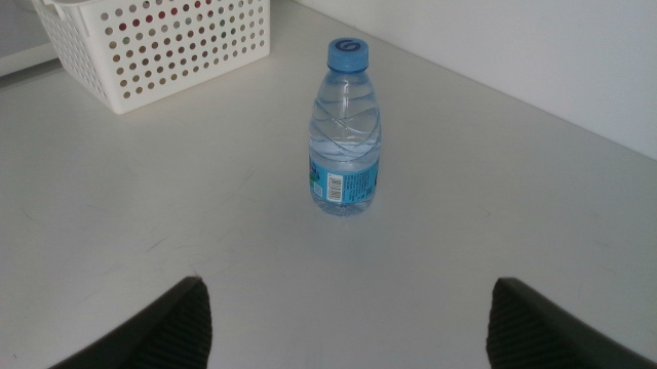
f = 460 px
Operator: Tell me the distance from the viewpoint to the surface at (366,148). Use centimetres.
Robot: approximately 40.1 centimetres
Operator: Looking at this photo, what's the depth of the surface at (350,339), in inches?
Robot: approximately 14.2 inches
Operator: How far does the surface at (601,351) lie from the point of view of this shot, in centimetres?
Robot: approximately 8.1 centimetres
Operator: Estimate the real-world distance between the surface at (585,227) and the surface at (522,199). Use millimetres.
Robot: approximately 62 millimetres
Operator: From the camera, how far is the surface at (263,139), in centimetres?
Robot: approximately 54.1 centimetres
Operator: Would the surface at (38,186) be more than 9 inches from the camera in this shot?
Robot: yes
